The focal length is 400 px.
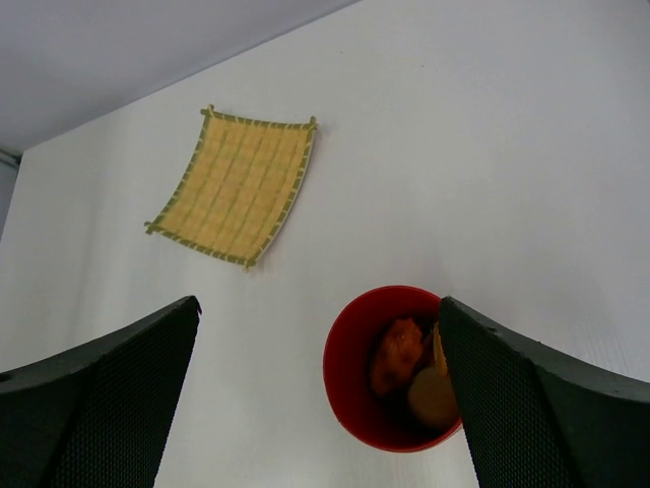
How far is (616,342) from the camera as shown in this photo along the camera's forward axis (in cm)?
33.7

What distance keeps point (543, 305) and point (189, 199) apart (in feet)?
1.59

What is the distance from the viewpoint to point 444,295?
1.341 feet

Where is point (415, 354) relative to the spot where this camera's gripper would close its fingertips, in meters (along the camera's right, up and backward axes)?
(0.085, -0.075, -0.204)

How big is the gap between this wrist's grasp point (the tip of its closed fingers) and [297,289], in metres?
0.33

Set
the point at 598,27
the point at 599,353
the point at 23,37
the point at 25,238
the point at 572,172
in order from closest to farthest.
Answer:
the point at 599,353 < the point at 572,172 < the point at 598,27 < the point at 23,37 < the point at 25,238

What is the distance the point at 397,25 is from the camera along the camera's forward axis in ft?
1.82

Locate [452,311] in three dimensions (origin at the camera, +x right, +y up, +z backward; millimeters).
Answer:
(43, -22, -135)

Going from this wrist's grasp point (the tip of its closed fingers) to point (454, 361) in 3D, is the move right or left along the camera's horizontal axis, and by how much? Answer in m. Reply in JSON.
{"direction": "right", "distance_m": 0.047}

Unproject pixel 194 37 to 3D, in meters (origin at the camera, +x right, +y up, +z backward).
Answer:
(-0.220, 0.354, -0.664)

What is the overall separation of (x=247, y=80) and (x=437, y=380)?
21.17 inches

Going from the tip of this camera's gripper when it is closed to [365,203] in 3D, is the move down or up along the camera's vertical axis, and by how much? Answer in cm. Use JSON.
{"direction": "up", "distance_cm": 7.3}

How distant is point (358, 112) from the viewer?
531mm

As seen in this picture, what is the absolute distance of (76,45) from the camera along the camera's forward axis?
0.66m

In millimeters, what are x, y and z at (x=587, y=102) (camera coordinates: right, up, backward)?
(276, 152, -412)

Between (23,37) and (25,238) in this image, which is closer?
(23,37)

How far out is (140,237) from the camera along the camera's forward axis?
625mm

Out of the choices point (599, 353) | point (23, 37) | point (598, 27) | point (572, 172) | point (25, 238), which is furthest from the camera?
point (25, 238)

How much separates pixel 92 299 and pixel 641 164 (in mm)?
732

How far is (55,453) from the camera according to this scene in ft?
0.23

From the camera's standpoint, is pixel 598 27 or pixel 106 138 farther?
pixel 106 138

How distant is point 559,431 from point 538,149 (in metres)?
0.41

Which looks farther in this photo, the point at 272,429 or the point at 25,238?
the point at 25,238

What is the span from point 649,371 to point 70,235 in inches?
32.43

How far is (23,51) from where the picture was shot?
0.67 m

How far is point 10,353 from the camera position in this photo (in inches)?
26.21

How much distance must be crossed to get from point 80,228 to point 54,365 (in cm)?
72.3
